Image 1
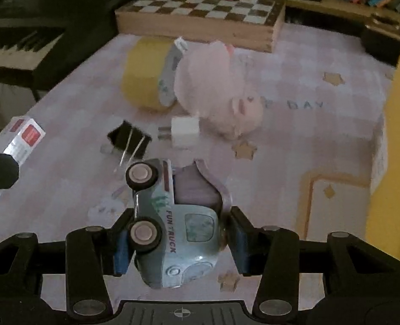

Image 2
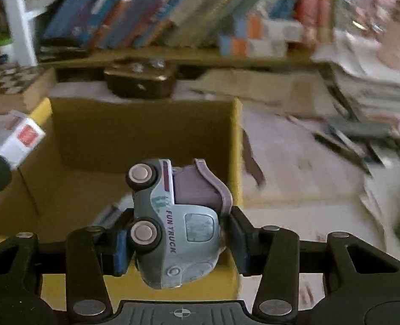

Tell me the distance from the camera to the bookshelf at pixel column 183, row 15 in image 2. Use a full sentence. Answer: The bookshelf at pixel column 183, row 15 in image 2 sits 665 mm from the camera.
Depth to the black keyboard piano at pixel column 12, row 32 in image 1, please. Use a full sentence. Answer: The estimated depth of the black keyboard piano at pixel column 12, row 32 in image 1 from the camera is 567 mm.
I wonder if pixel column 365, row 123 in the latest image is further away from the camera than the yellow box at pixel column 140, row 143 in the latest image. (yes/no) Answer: yes
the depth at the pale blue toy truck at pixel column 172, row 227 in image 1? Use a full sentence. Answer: The estimated depth of the pale blue toy truck at pixel column 172, row 227 in image 1 from the camera is 117 mm.
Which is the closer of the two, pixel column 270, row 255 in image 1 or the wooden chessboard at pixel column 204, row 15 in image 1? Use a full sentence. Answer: The nearer to the camera, of pixel column 270, row 255 in image 1 and the wooden chessboard at pixel column 204, row 15 in image 1, is pixel column 270, row 255 in image 1.
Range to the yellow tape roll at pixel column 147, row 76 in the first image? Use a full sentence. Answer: In camera coordinates, the yellow tape roll at pixel column 147, row 76 in the first image has a depth of 324 mm.
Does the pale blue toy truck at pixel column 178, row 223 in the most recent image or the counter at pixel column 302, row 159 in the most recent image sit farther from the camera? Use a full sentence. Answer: Of the pale blue toy truck at pixel column 178, row 223 in the most recent image and the counter at pixel column 302, row 159 in the most recent image, the camera is farther from the counter.
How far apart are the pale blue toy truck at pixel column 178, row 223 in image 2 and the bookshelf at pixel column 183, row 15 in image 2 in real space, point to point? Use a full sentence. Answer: The pale blue toy truck at pixel column 178, row 223 in image 2 and the bookshelf at pixel column 183, row 15 in image 2 are 651 mm apart.
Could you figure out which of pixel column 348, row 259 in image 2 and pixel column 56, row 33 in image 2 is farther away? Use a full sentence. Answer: Of pixel column 348, row 259 in image 2 and pixel column 56, row 33 in image 2, the more remote from the camera is pixel column 56, row 33 in image 2.
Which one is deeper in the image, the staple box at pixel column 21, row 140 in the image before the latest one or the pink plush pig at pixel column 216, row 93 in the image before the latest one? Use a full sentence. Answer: For the pink plush pig at pixel column 216, row 93 in the image before the latest one versus the staple box at pixel column 21, row 140 in the image before the latest one, the deeper object is the pink plush pig.
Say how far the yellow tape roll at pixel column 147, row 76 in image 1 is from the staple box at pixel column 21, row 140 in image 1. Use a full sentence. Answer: The actual distance between the yellow tape roll at pixel column 147, row 76 in image 1 and the staple box at pixel column 21, row 140 in image 1 is close to 189 mm.
